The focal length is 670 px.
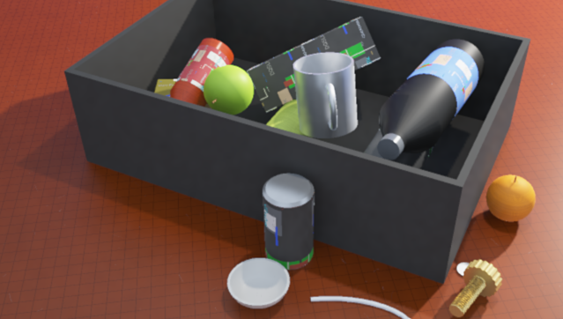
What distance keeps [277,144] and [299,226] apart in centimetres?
11.2

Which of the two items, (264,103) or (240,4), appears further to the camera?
(240,4)

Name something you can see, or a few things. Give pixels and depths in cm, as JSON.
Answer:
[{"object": "box", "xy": [280, 68], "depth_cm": 109.0}, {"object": "can", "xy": [289, 219], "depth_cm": 85.2}, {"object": "bottle", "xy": [429, 99], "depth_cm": 88.6}, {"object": "bowl", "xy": [258, 283], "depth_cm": 89.2}]

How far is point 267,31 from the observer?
1.283 meters

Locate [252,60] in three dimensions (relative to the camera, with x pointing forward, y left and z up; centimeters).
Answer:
(134.2, 5.8, 19.7)

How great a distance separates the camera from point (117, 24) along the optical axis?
58.60 inches

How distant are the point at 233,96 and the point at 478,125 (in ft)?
1.453

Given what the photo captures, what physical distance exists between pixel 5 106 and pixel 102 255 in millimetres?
455

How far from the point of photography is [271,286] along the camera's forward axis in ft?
2.910

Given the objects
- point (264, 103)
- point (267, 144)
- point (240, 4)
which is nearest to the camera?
point (267, 144)

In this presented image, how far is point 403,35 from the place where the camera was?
1152mm

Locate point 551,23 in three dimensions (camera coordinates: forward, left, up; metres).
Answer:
(1.460, -0.590, 0.298)

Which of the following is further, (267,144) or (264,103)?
(264,103)

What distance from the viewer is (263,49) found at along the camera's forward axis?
4.306 ft

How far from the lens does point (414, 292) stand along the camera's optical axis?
87.9cm

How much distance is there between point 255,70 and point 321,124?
16.1 cm

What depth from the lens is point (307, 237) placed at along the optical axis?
0.885m

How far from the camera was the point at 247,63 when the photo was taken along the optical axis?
1343 mm
